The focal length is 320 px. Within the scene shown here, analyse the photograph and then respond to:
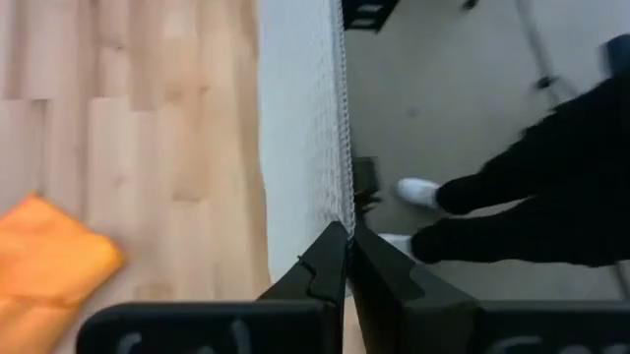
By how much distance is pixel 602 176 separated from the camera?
62.8cm

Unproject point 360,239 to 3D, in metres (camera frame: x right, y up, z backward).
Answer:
(0.012, -0.017, -0.090)

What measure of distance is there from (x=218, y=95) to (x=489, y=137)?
157.1 centimetres

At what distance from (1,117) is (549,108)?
2227mm

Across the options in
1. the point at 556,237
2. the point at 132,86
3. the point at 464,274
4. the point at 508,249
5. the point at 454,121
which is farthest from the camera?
the point at 454,121

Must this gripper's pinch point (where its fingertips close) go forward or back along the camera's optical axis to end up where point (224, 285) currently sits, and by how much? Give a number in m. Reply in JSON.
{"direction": "forward", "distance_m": 0.269}

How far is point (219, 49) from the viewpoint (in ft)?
1.491

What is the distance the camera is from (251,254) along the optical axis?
0.395 metres

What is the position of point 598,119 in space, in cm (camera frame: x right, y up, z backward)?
(56.5, 12.3, -63.5)

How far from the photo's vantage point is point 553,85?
1842 mm

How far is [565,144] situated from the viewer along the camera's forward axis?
0.704 metres

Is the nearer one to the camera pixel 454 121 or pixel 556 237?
pixel 556 237

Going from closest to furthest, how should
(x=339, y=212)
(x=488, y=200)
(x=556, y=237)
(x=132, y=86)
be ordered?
1. (x=339, y=212)
2. (x=132, y=86)
3. (x=556, y=237)
4. (x=488, y=200)

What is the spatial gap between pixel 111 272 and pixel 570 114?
2.943 ft

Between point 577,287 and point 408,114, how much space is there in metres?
1.150

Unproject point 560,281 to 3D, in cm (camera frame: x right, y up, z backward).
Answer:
(114.1, -47.8, -148.1)

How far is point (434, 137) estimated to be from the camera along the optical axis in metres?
1.541

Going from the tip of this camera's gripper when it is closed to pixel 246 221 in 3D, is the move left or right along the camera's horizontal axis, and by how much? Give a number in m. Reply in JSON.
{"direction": "left", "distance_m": 0.100}

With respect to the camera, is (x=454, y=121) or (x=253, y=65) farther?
(x=454, y=121)

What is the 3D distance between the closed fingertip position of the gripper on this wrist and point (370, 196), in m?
0.309

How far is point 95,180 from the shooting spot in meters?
0.372

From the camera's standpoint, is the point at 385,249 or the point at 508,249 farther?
the point at 508,249

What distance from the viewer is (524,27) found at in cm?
190.6

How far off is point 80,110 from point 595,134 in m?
0.892

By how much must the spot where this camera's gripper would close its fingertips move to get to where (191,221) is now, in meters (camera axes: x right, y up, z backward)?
(-0.164, -0.032, -0.277)

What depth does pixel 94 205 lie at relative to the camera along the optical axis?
36.5 centimetres

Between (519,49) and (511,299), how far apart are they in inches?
55.46
